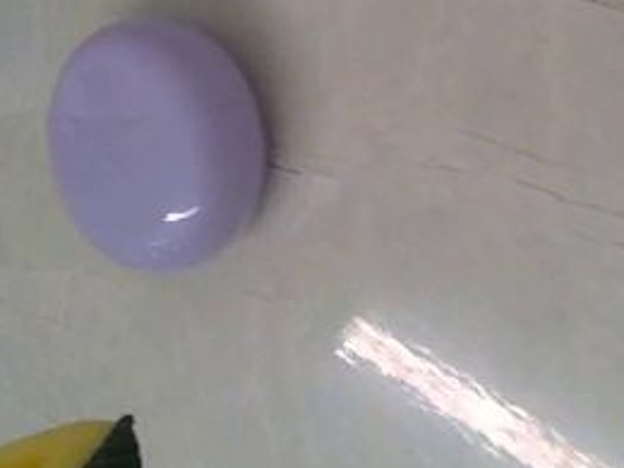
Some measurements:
- Give me the range from the camera to pixel column 370, row 318. In centimetres, please. A rough figure will do.
- 18 cm
- Give me the direct distance from pixel column 133, row 25 to pixel column 603, row 99. In centimetres, please. A rough figure will do.
- 9 cm
- Determine whether pixel column 56, row 162 is located at a distance greater than 47 cm from the camera.
- nope
- Guess how far pixel column 603, row 99 is from the lens. In centimetres, please. A rough figure will do.
- 14 cm
- what depth is pixel column 402, row 315 at
In centimetres, please. A rough figure will do.
- 17 cm
- whats closer to the camera pixel column 342, row 210 or pixel column 61, row 3
- pixel column 342, row 210
- the depth at pixel column 133, row 25 in centimetres? A rough figure will do.
- 18 cm
- Estimate the distance that separates pixel column 370, row 318 and pixel column 61, row 3. In centimetres, please. A rough figure will do.
- 10 cm
